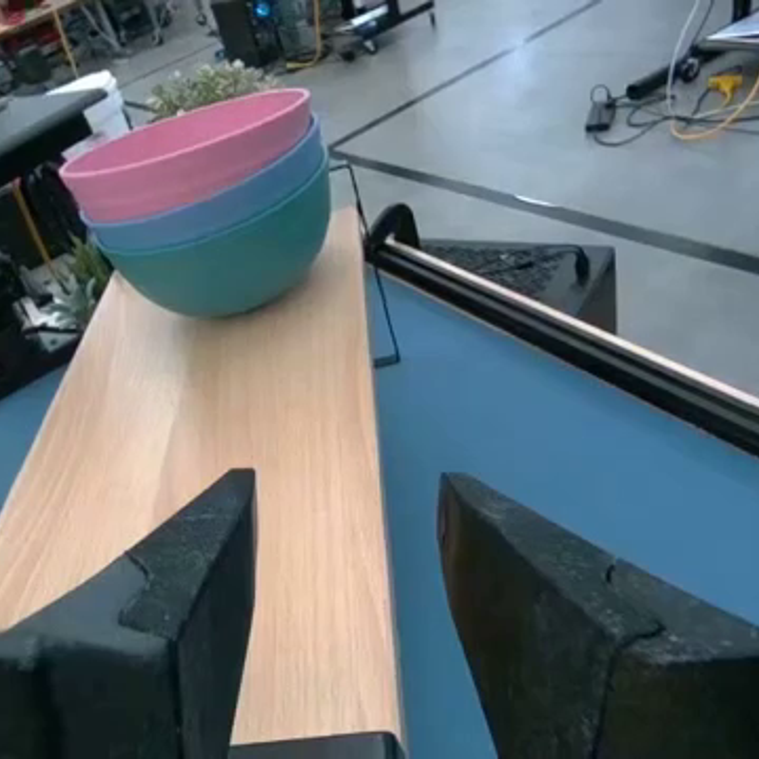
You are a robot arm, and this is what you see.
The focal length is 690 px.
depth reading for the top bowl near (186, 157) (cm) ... 34.5
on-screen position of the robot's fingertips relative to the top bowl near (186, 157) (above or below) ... below
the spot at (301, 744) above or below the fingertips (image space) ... below
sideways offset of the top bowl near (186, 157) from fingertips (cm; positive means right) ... -6.2
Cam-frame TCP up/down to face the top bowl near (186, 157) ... up
